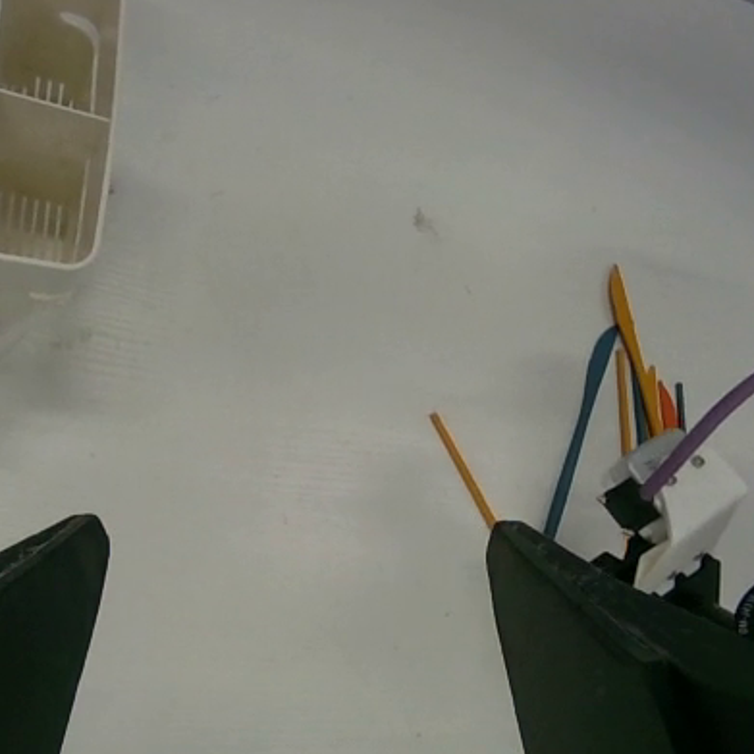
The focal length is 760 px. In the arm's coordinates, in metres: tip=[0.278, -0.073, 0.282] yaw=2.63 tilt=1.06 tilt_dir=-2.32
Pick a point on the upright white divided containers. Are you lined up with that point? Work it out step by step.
Upright white divided containers: pixel (43, 155)
Spot straight below the gripper: (116, 540)
Error right in the image: about -0.048 m
Error up in the image: about 0.157 m
Image right, in the arm's axes = (cos(yaw), sin(yaw)) = (cos(2.63), sin(2.63)) = (-0.872, 0.490)
Image up, in the arm's axes = (-sin(yaw), cos(yaw)) = (-0.490, -0.872)
Move = error right * image right + error up * image up = -0.048 * (-0.872, 0.490) + 0.157 * (-0.490, -0.872) = (-0.035, -0.160) m
New position = tip + move = (0.278, -0.073) + (-0.035, -0.160) = (0.243, -0.233) m
Length of the move = sqrt((-0.035)^2 + (-0.160)^2) = 0.164 m
Lined up (within 0.02 m)? 0.164 >= 0.02, so no
